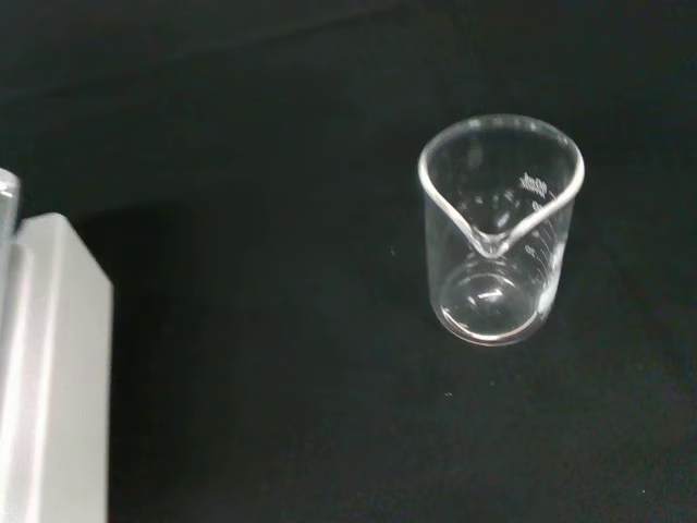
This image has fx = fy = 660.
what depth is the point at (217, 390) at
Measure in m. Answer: 0.267 m
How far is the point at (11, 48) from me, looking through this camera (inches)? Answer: 18.1 in
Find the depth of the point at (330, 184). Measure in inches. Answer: 13.2 in
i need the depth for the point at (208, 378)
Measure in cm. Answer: 27.1 cm
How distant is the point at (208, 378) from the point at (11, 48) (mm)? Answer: 323 mm
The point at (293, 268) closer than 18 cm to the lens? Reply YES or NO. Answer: NO
